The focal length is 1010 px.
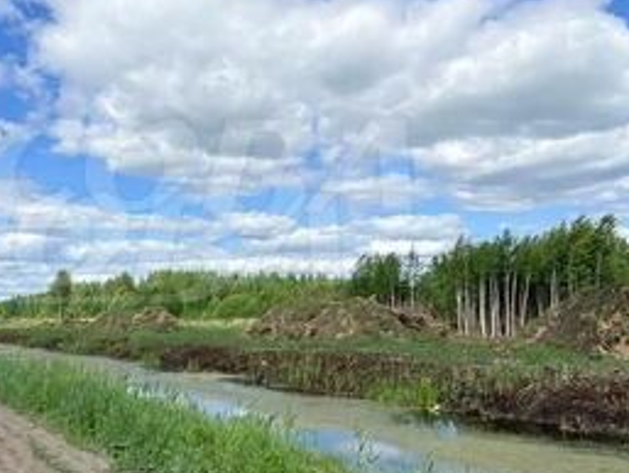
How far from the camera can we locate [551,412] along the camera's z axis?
82.2ft

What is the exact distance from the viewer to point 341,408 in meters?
28.6

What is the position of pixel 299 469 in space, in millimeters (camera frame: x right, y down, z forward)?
(-180, 2609, 11571)

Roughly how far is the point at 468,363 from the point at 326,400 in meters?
5.72

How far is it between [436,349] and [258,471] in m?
35.4

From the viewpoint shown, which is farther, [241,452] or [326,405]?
[326,405]

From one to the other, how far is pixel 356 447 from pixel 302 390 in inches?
565

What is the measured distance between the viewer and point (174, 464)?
497 inches

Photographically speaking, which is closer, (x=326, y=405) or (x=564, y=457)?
(x=564, y=457)

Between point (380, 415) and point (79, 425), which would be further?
point (380, 415)

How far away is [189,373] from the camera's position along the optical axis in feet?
148

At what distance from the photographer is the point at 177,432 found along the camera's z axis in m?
14.2

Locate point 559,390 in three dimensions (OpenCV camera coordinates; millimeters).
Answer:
(6131, 3864, 26310)

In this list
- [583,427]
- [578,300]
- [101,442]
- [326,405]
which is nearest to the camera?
[101,442]

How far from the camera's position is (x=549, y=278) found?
7873cm

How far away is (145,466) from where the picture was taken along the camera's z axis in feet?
43.2

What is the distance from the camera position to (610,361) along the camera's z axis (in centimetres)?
3575

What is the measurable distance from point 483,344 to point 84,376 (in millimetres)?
32327

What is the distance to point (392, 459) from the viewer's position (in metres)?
18.5

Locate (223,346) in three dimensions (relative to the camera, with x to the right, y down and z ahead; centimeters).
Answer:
(-493, 592, 5479)

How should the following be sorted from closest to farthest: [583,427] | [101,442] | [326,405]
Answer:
[101,442], [583,427], [326,405]

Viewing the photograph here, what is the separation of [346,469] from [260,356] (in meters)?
31.7

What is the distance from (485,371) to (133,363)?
2773 cm
